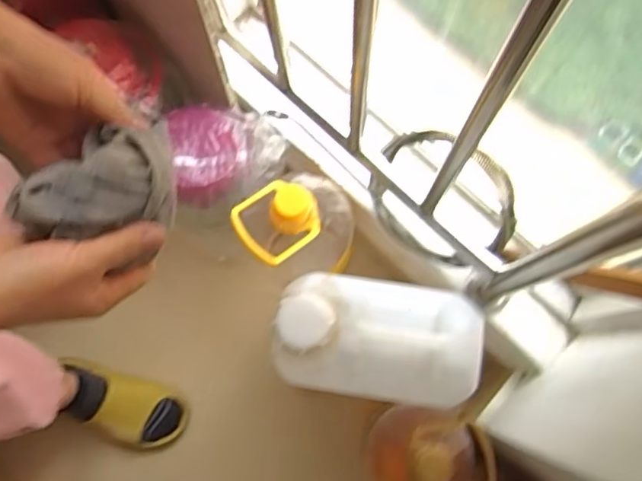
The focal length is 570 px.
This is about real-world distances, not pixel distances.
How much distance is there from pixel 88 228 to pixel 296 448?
74.7 centimetres

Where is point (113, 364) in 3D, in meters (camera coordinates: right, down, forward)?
(-0.363, 0.218, 1.026)

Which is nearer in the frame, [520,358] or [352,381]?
[352,381]

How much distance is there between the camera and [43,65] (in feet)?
1.267

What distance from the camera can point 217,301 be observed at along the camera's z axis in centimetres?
101.3

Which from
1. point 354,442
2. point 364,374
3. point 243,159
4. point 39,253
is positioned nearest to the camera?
point 39,253

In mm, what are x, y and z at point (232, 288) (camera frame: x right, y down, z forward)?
(-154, 85, 1009)

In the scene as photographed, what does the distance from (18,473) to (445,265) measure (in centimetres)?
79.4

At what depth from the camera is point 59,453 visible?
1017 mm

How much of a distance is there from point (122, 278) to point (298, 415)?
686mm

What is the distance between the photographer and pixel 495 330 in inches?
31.42

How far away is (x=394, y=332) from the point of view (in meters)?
0.667

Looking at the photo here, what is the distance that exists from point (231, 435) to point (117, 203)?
0.751m

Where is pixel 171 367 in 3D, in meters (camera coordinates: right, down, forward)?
(-0.266, 0.227, 1.040)

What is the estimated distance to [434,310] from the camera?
2.389ft

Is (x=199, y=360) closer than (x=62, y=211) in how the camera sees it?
No

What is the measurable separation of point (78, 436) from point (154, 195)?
0.804 metres

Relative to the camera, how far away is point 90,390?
0.914 meters

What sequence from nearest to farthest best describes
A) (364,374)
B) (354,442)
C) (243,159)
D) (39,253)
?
(39,253)
(364,374)
(243,159)
(354,442)

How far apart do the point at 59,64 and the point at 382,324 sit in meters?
0.431

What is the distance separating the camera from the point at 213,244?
97.5cm

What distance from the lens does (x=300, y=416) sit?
1.015 meters

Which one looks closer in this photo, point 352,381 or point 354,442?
point 352,381
